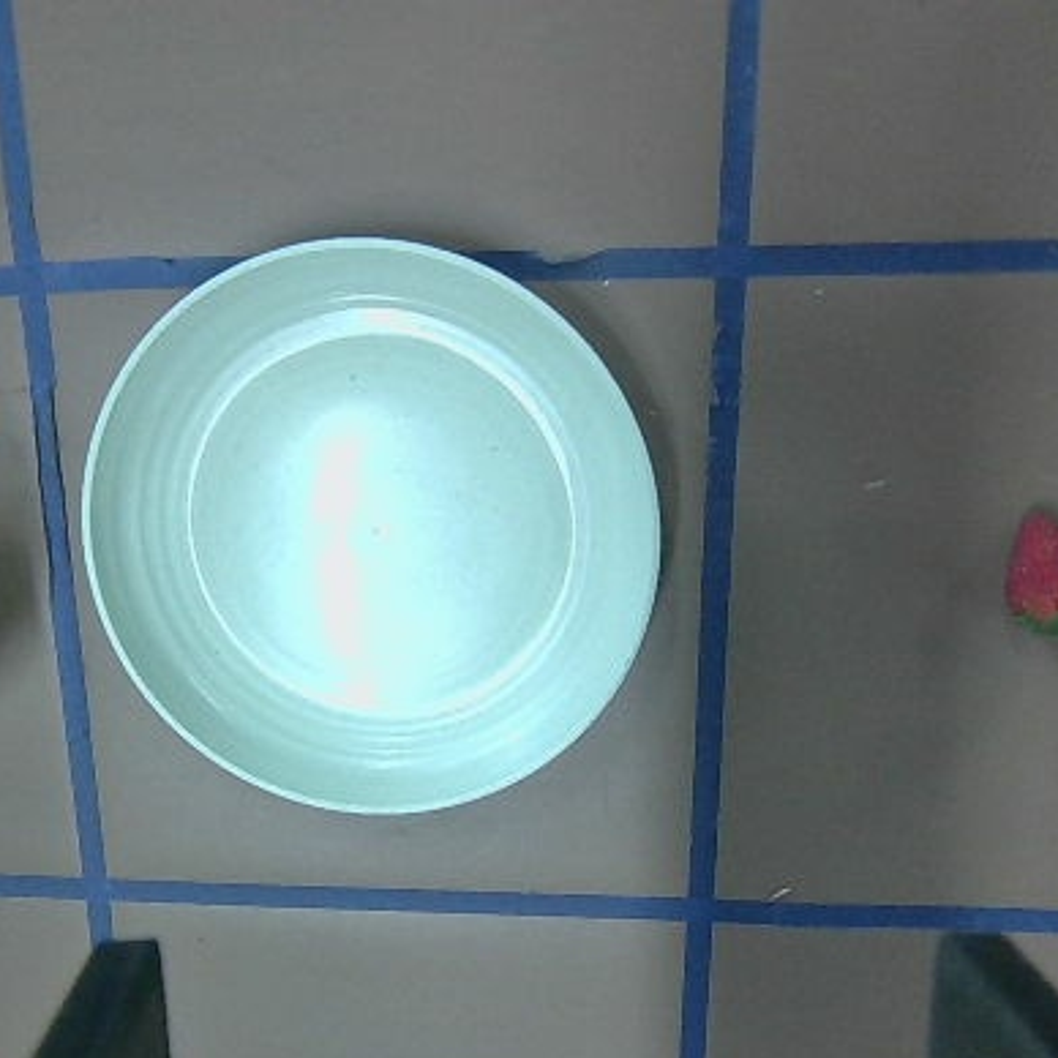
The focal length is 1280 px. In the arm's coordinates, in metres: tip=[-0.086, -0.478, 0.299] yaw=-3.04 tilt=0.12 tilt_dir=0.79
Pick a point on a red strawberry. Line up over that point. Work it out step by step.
Red strawberry: pixel (1053, 587)
Spot straight below the gripper: (586, 527)
Gap right in the image ≈ 0.150 m
Gap up in the image ≈ -0.016 m
Image right, in the arm's axes = (cos(yaw), sin(yaw)) = (cos(-3.04), sin(-3.04)) = (-0.995, -0.101)
Image up, in the arm's axes = (-sin(yaw), cos(yaw)) = (0.101, -0.995)
Move = gap right * image right + gap up * image up = 0.150 * (-0.995, -0.101) + (-0.016) * (0.101, -0.995) = (-0.151, 0.001) m
New position = tip + move = (-0.086, -0.478) + (-0.151, 0.001) = (-0.237, -0.477) m
Distance to move = sqrt((-0.151)^2 + 0.001^2) = 0.151 m
Already lined up (within 0.02 m)? 0.151 >= 0.02, so no
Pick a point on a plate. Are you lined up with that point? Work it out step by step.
Plate: pixel (369, 492)
Spot straight below the gripper: (586, 527)
Gap right in the image ≈ -0.075 m
Gap up in the image ≈ 0.011 m
Image right, in the arm's axes = (cos(yaw), sin(yaw)) = (cos(-3.04), sin(-3.04)) = (-0.995, -0.101)
Image up, in the arm's axes = (-sin(yaw), cos(yaw)) = (0.101, -0.995)
Move = gap right * image right + gap up * image up = -0.075 * (-0.995, -0.101) + 0.011 * (0.101, -0.995) = (0.076, -0.003) m
New position = tip + move = (-0.086, -0.478) + (0.076, -0.003) = (-0.010, -0.481) m
Distance to move = sqrt(0.076^2 + (-0.003)^2) = 0.076 m
Lined up (within 0.02 m)? 0.076 >= 0.02, so no
